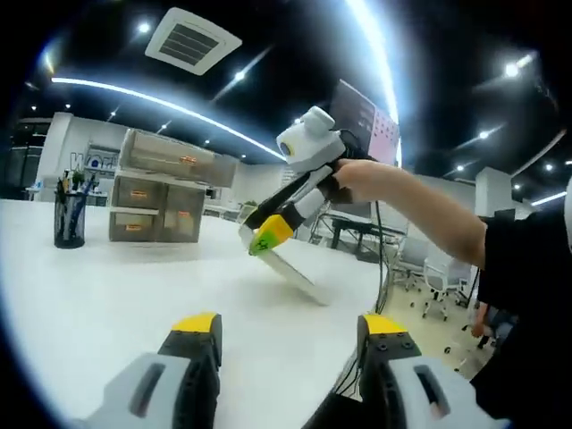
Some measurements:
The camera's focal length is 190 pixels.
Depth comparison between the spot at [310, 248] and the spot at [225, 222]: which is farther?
the spot at [225, 222]
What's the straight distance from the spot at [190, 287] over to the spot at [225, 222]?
93.5 centimetres
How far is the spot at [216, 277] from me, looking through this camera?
27.0 centimetres
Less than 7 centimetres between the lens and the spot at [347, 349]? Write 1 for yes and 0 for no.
0
